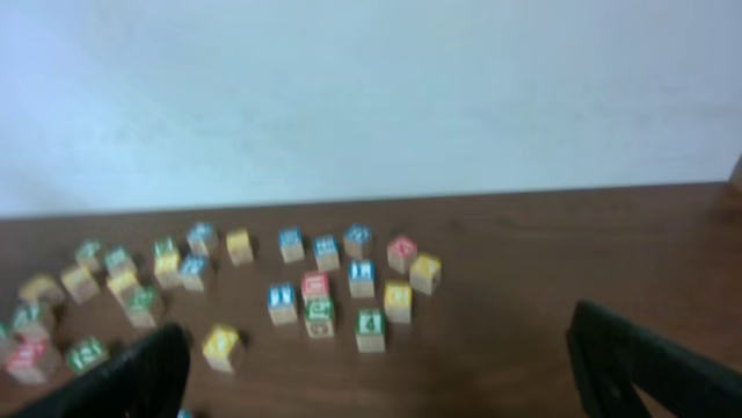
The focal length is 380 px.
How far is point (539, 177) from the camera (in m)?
0.620
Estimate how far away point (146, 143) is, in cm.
59.7
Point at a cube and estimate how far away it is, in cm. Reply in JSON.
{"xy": [290, 236], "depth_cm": 53.8}
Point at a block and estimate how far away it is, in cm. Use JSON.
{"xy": [369, 325], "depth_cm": 41.2}
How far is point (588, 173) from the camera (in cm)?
61.4
